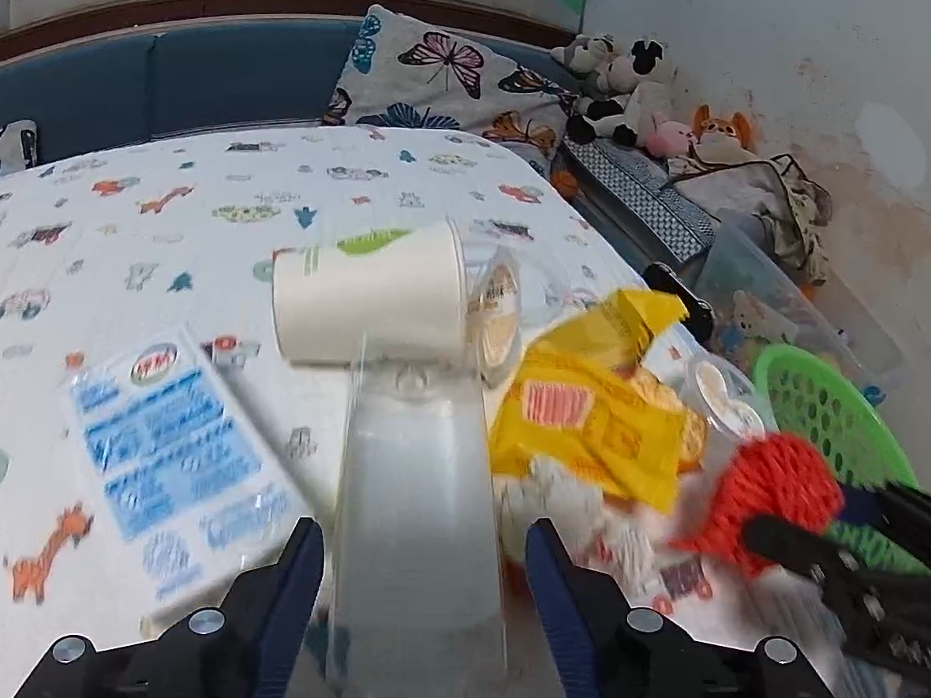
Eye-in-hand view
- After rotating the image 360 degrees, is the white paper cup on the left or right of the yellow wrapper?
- left
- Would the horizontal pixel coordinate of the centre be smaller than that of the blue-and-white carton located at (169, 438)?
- no
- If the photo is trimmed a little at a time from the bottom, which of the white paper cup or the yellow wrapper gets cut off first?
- the yellow wrapper
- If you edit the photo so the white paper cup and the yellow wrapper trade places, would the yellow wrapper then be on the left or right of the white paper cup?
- left
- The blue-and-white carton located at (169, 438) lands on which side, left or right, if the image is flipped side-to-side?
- right
